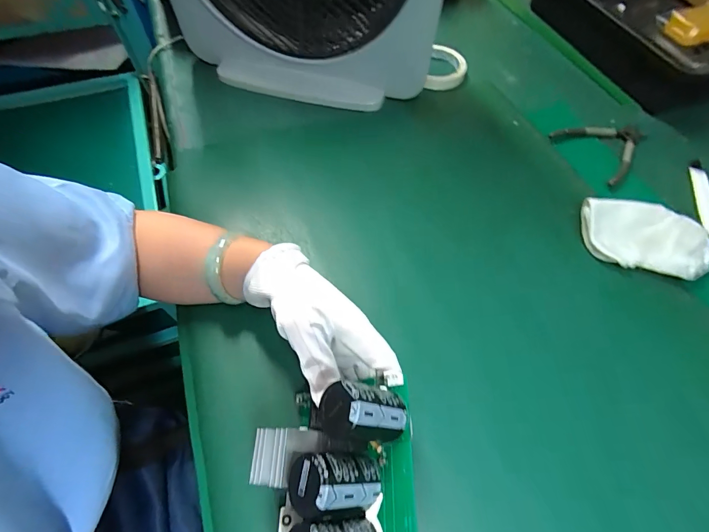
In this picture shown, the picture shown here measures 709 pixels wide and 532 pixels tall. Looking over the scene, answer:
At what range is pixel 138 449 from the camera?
380 millimetres

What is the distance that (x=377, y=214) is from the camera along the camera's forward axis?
1.500 ft

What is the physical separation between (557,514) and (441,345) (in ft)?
0.545

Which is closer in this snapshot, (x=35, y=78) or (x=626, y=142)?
(x=626, y=142)

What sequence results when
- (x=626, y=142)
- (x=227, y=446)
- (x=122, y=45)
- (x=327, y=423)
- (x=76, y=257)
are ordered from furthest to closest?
(x=122, y=45)
(x=626, y=142)
(x=227, y=446)
(x=76, y=257)
(x=327, y=423)

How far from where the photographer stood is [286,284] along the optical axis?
28.4cm

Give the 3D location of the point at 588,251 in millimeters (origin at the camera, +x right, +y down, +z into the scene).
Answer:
(268, -16, 415)

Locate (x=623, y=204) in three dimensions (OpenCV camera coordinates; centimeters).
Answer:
(31.9, -7.2, 42.9)

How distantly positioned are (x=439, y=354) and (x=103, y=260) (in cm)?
31.5

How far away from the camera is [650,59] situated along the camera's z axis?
0.519 metres

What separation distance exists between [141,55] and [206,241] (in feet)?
1.887

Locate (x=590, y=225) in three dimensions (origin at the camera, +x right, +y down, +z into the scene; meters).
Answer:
(0.269, -0.046, 0.414)

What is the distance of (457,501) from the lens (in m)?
0.316

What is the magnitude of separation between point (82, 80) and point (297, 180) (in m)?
0.576

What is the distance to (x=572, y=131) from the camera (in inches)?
20.14

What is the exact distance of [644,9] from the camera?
0.715 m

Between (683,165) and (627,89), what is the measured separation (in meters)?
0.168

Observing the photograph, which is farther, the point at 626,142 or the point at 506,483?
the point at 626,142

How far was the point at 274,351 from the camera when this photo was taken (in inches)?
13.67

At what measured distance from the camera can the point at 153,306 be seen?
0.498 metres

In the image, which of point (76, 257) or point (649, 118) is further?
point (649, 118)

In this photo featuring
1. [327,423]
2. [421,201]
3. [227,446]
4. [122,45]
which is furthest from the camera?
[122,45]

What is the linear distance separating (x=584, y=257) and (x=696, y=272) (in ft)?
0.358
